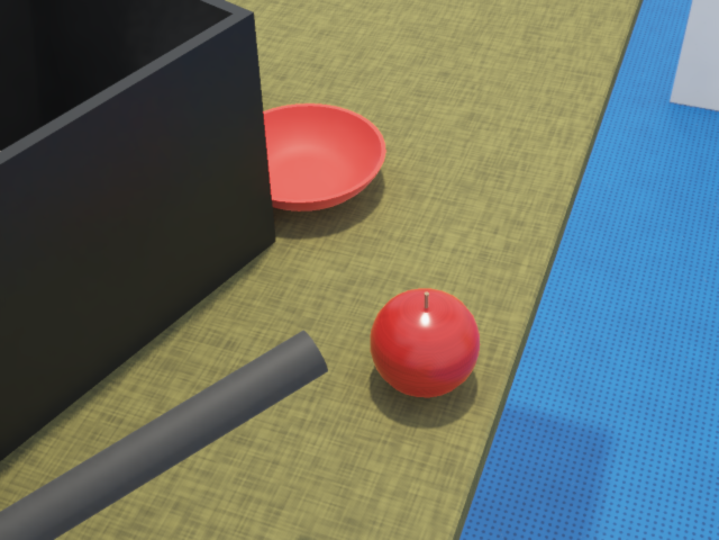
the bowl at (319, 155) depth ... 75.0 cm
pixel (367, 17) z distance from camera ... 90.1 cm
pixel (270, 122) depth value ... 75.1 cm
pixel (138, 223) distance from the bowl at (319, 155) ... 21.1 cm
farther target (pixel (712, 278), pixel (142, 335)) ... Pixel (712, 278)
